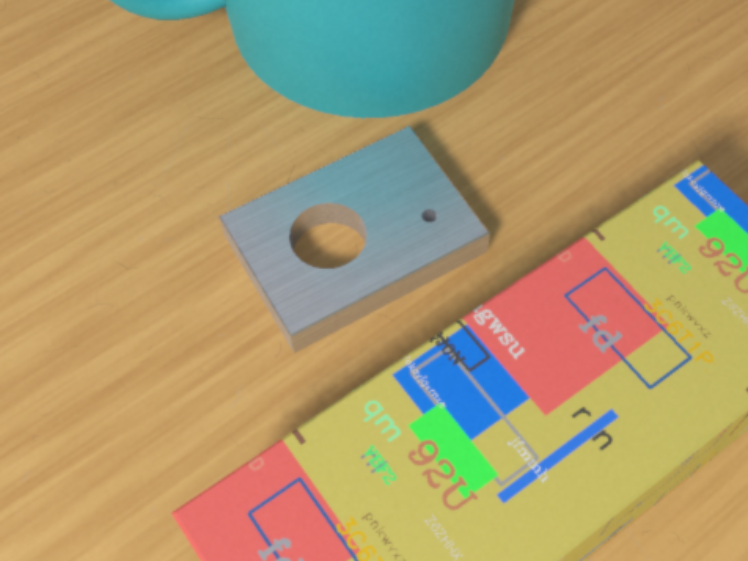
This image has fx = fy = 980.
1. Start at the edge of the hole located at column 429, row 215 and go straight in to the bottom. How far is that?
0.2 inches
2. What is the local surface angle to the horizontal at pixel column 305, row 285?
0°
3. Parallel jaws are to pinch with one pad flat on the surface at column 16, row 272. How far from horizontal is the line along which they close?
90°
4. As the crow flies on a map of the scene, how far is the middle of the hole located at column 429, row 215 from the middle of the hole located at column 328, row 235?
1.1 inches
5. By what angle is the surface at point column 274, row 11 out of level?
88°
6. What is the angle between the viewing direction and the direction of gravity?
29°
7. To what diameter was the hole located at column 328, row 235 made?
0.8 inches
